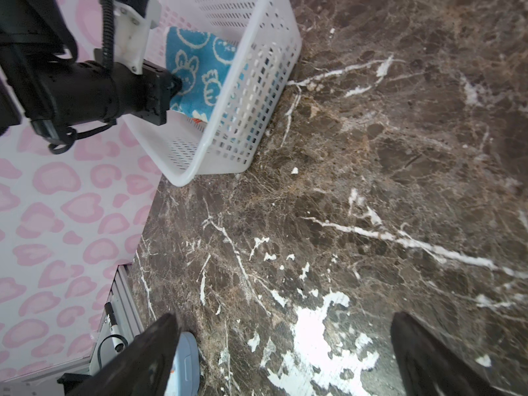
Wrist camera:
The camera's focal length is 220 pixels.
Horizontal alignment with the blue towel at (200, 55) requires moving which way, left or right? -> Left.
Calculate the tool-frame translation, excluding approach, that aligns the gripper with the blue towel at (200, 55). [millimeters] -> Left 130 millimeters, up 120 millimeters.
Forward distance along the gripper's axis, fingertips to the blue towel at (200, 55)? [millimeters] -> 359 millimeters.
